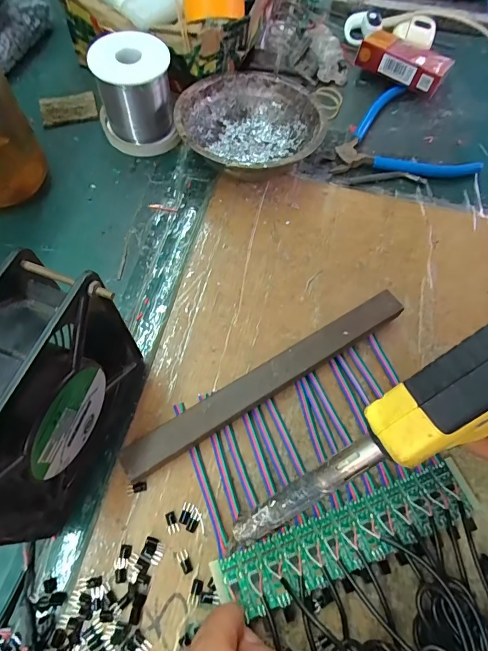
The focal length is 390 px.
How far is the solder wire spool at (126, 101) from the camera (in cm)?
34.6
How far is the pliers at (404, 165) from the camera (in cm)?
38.4
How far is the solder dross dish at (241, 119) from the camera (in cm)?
35.0
